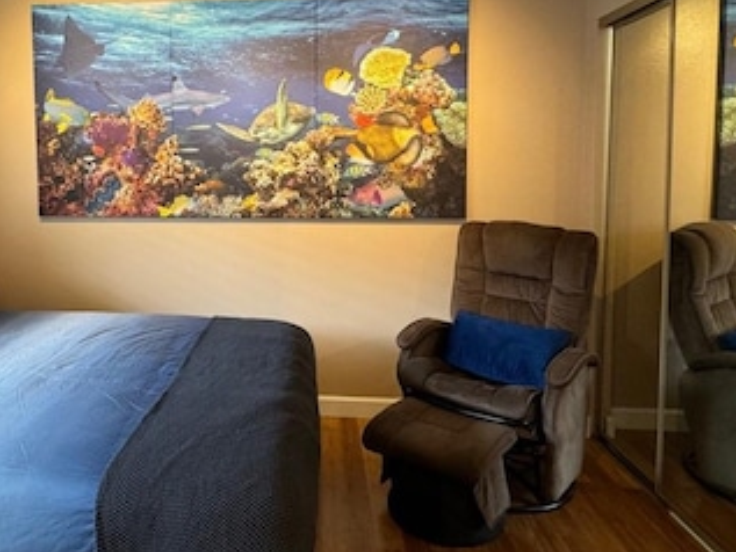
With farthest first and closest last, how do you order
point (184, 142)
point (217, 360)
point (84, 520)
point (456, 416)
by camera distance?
1. point (184, 142)
2. point (456, 416)
3. point (217, 360)
4. point (84, 520)

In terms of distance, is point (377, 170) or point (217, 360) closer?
point (217, 360)

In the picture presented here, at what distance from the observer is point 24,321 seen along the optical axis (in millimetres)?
2512

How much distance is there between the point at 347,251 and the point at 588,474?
1554 millimetres

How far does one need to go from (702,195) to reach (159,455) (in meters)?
2.21

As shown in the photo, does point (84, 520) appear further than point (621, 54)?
No

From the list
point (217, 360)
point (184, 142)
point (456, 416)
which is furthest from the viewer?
point (184, 142)

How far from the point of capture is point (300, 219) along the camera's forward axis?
3317 mm

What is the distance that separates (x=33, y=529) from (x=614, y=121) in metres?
3.06

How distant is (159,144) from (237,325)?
4.18 feet

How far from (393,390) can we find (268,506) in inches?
87.0

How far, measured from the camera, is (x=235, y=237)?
3311 millimetres

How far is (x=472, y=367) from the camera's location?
294 centimetres

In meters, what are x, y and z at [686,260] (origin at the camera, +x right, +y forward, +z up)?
(1.23, 2.68, 0.09)

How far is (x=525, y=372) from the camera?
2.80 meters

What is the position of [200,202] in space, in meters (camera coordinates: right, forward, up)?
(-0.98, 3.24, 0.43)

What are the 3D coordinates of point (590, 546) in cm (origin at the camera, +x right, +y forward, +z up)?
(79, 260, -99)

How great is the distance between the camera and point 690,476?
2.80m

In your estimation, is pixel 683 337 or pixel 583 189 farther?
pixel 583 189

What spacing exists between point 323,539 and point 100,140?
2322 millimetres

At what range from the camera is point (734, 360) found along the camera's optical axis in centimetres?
249

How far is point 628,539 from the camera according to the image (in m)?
2.67

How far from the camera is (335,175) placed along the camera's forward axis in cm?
327
